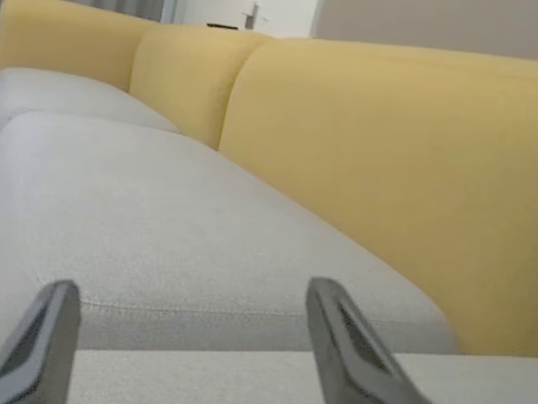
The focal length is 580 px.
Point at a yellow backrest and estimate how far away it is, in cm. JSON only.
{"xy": [535, 180], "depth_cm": 71.2}
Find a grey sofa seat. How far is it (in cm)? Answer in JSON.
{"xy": [127, 212], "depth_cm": 75.9}
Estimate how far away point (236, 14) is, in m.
2.435
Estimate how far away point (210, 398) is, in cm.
36.9
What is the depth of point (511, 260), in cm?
73.0
